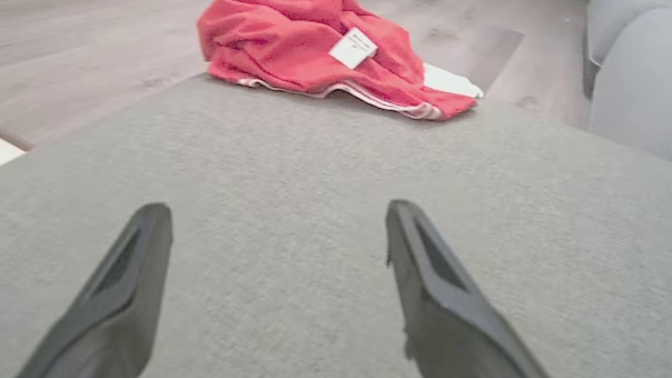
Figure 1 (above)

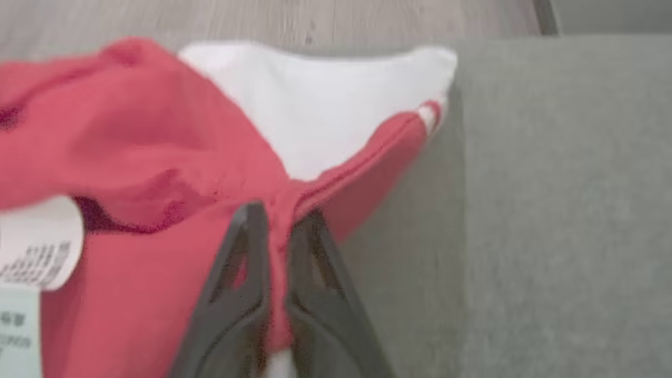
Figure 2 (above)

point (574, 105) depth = 0.7 ft
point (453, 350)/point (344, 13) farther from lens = Point (344, 13)
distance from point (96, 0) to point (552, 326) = 2.9 ft
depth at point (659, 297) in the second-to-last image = 1.0 ft
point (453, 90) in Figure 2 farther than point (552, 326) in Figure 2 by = 0.2 ft
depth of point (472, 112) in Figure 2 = 0.7 ft
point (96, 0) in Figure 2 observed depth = 2.8 ft
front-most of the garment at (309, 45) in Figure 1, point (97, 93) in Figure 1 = The garment at (309, 45) in Figure 1
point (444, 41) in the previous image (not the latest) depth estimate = 6.7 ft
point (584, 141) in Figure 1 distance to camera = 1.6 ft
